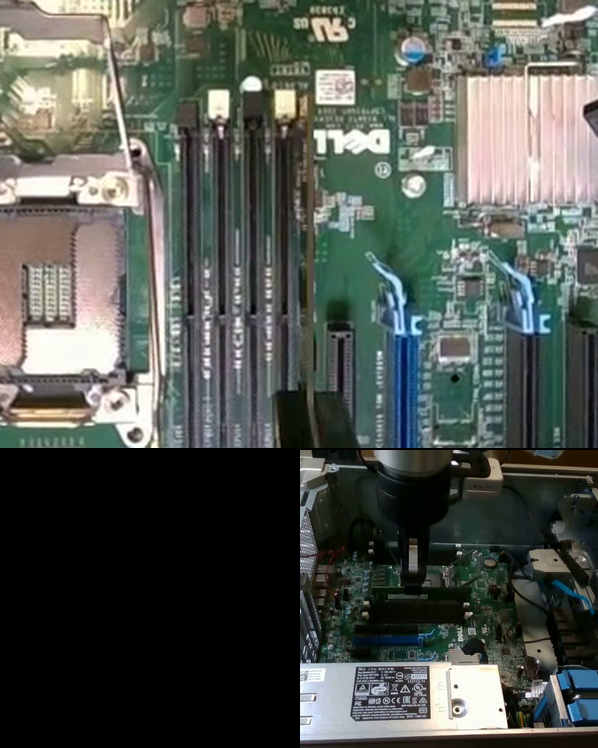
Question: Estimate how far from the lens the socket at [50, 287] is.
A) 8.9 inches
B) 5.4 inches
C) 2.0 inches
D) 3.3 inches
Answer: A) 8.9 inches

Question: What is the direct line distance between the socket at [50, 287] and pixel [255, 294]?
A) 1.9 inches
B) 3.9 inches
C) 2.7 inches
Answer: C) 2.7 inches

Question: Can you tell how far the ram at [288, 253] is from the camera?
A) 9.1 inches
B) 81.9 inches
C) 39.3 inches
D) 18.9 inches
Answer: A) 9.1 inches

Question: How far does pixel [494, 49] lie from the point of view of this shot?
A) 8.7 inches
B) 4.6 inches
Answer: A) 8.7 inches

